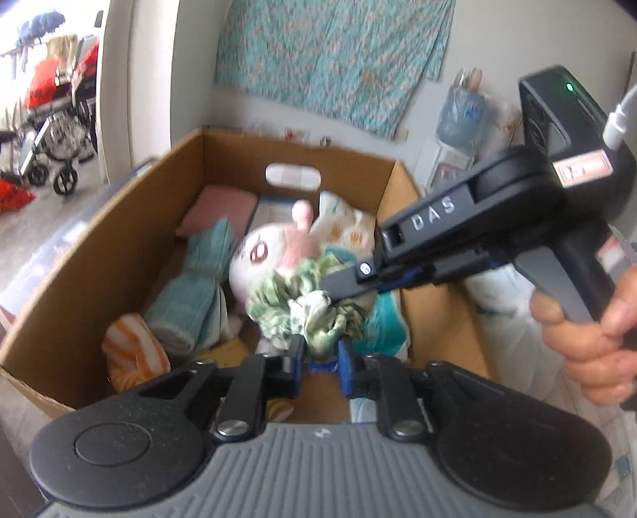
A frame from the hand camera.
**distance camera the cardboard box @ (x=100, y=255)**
0.19 meters.

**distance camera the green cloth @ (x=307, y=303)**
0.16 meters.

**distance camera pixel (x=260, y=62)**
1.42 meters.

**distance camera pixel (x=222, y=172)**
0.39 meters.

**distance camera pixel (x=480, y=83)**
1.41 meters.

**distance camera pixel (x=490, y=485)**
0.04 meters.

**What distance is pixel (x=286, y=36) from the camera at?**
1.32 meters.

